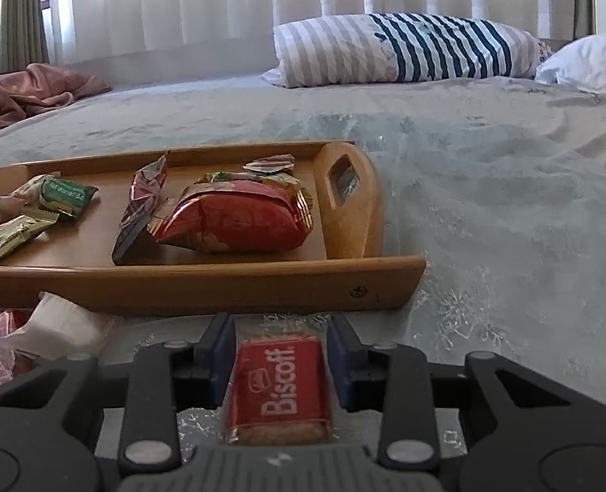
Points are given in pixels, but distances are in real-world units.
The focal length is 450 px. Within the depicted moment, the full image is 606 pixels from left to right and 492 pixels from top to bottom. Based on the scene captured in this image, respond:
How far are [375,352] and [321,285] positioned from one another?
0.333 feet

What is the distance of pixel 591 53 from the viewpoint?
0.976 meters

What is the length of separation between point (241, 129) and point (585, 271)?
50.7cm

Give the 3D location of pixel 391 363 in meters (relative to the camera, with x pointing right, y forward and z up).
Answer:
(0.019, 0.092, -0.025)

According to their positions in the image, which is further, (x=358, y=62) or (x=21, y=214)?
(x=358, y=62)

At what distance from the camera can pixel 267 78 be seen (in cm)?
131.8

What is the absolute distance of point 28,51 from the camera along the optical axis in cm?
141.2

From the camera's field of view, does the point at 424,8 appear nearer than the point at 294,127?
No

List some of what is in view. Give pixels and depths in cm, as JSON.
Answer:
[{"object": "red Biscoff packet", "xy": [278, 389], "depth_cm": 12.9}]

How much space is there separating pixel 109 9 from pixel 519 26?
166.4 centimetres

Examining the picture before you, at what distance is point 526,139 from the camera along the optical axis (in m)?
0.449

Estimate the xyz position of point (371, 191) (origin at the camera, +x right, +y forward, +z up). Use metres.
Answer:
(0.040, 0.258, 0.031)

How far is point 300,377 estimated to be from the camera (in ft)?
0.433

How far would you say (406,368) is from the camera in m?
0.088

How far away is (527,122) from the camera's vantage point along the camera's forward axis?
2.106ft

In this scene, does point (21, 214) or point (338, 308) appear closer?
point (338, 308)

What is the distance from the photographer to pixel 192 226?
0.233 meters

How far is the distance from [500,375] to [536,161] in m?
0.387
